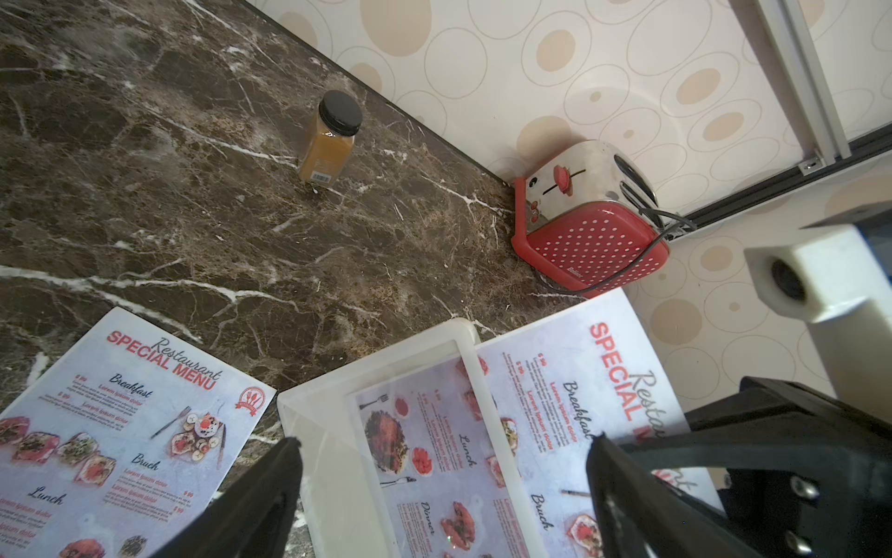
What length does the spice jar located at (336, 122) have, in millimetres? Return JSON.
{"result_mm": 102}
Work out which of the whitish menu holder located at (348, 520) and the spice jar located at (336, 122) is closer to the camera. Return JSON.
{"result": "whitish menu holder"}
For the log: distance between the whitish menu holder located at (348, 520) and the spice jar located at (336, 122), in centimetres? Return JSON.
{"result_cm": 33.2}
